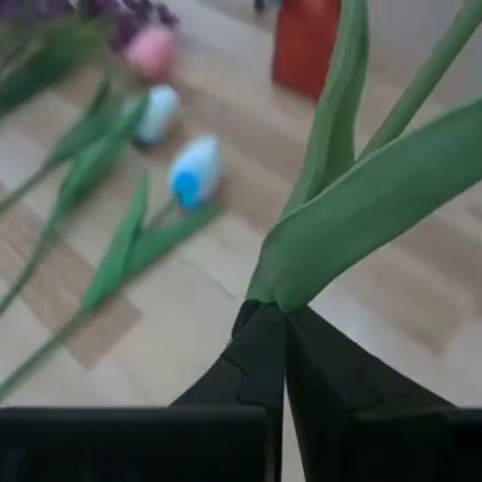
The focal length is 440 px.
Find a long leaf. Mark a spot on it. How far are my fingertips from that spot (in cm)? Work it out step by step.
Where the fingertips would meet: at (282, 316), depth: about 10.9 cm
Long leaf: at (422, 169), depth: about 9.3 cm
Ahead = object depth - fingertip depth = 9.3 - 10.9 = -1.6 cm
Right of the fingertips: about 2.9 cm
Down from the fingertips: about -3.4 cm
Distance = sqrt(ahead^2 + right^2 + down^2) = sqrt((-1.6)^2 + 2.9^2 + (-3.4)^2) = 4.7 cm
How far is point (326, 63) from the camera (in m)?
0.324
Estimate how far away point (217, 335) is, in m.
0.253
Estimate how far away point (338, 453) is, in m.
0.064
